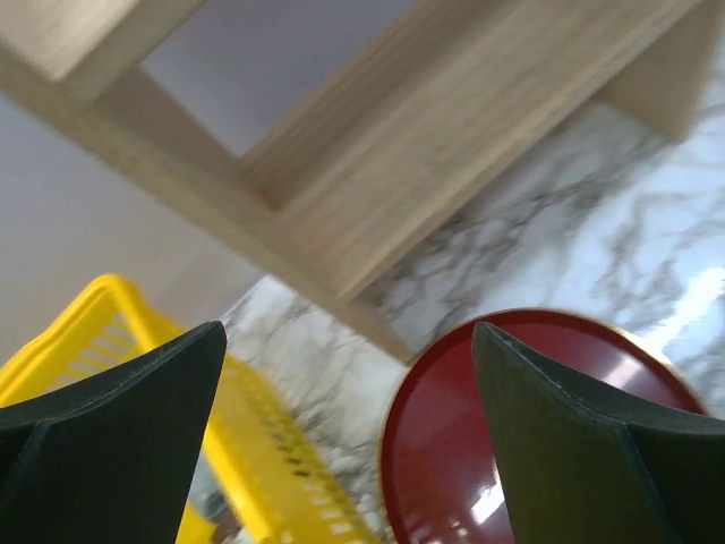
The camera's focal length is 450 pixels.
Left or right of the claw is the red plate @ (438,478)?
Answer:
Right.
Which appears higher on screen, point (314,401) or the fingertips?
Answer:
The fingertips.
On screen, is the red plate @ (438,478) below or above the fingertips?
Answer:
Below.
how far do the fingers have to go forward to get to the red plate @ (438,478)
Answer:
1.9 inches.
